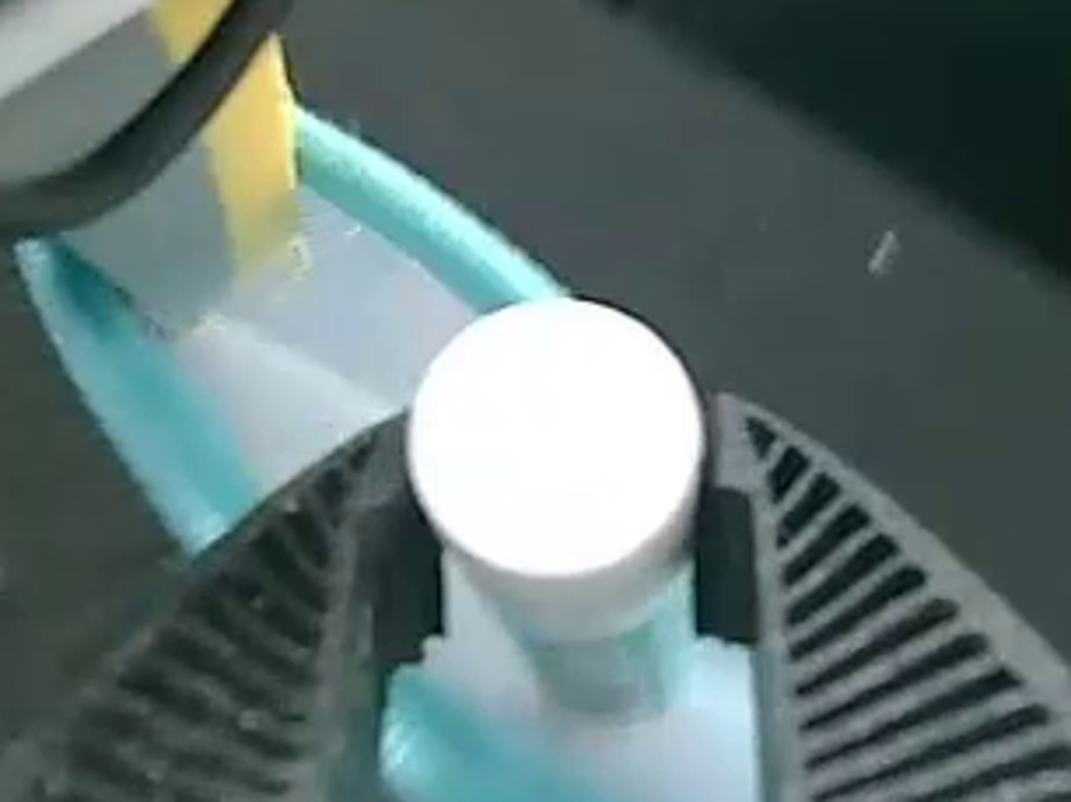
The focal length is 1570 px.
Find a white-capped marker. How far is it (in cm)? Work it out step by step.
Position in the image: (558, 432)
Opposite edges: (421, 509), (694, 509)
Apparent size = 694 − 421 = 273 px
Physical size ≈ 2.0 cm
Distance = focal length × physical size ÷ apparent size = 1570 × 2.0 ÷ 273 = 11.5 cm
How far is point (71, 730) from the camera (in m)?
0.09
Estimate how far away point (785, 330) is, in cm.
38.7
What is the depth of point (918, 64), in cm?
77.2
